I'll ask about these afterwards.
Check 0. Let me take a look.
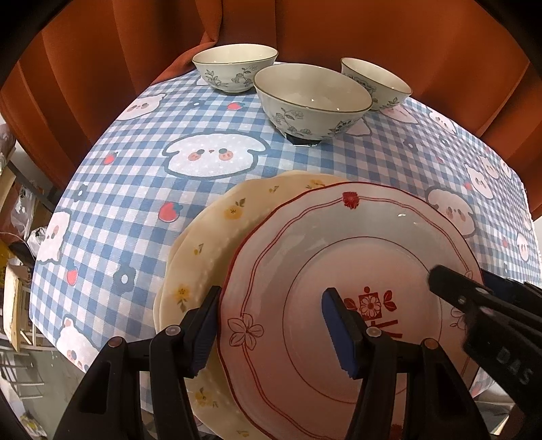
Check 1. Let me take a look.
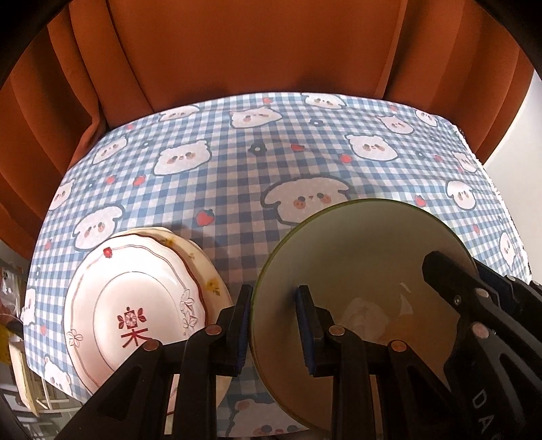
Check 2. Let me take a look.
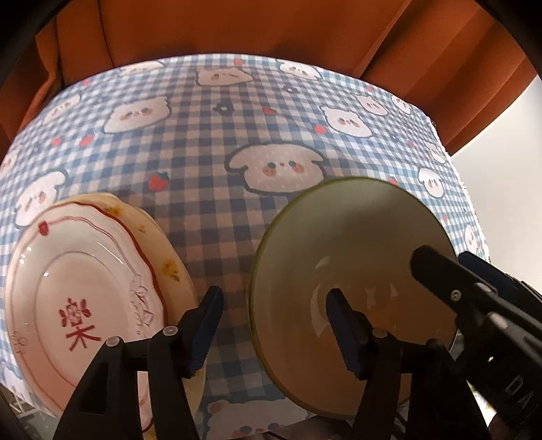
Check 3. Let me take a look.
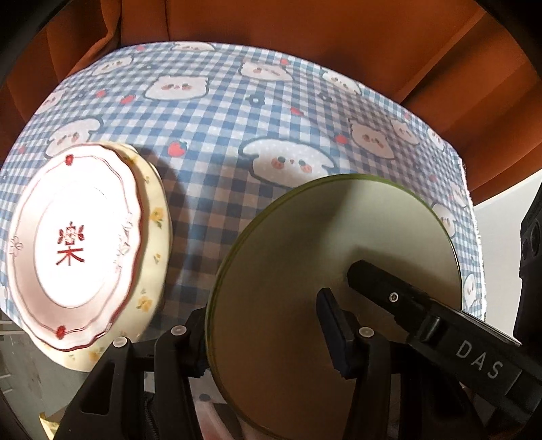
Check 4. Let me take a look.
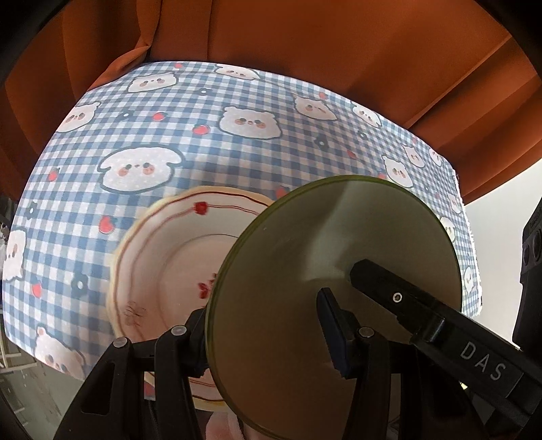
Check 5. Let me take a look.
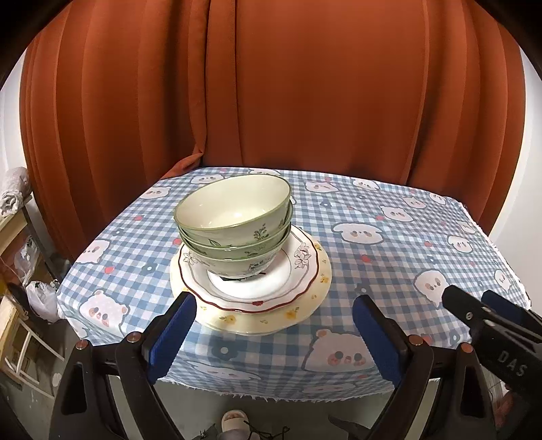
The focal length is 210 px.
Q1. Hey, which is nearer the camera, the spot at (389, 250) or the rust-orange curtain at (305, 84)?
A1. spot at (389, 250)

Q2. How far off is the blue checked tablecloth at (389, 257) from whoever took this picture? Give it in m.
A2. 0.353

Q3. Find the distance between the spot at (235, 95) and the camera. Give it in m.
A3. 0.508

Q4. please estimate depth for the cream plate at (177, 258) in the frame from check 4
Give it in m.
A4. 0.170

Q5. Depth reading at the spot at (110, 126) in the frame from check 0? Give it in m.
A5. 0.239

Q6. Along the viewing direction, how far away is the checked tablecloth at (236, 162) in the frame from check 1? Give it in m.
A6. 0.295

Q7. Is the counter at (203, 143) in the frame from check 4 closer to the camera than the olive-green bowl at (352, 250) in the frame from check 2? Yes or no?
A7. no

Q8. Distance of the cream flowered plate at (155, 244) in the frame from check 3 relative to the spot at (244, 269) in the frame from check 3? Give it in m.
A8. 0.088

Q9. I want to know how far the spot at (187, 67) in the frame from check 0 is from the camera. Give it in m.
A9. 0.301

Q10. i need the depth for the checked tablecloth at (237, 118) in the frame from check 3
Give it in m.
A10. 0.239

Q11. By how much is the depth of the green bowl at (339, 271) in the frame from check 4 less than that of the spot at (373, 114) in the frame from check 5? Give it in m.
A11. 0.395

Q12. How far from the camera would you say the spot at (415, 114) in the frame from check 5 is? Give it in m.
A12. 0.479

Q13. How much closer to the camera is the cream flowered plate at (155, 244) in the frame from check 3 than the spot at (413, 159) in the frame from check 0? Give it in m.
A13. 0.109

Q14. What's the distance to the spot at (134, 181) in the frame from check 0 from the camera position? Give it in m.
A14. 0.193

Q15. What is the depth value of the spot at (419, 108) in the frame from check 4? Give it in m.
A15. 0.402

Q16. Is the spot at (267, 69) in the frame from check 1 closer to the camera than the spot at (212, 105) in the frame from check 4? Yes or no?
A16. no

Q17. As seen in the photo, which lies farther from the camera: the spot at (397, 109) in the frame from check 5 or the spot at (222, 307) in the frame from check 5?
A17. spot at (397, 109) in the frame from check 5

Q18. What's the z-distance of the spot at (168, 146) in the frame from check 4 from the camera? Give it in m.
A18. 0.237

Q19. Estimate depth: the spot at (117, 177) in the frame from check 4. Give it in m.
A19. 0.201

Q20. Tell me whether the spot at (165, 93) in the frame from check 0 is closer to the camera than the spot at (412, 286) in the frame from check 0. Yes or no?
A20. no

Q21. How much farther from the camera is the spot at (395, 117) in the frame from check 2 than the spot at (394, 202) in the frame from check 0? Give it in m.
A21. 0.273

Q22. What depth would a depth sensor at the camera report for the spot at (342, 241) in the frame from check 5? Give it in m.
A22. 0.382

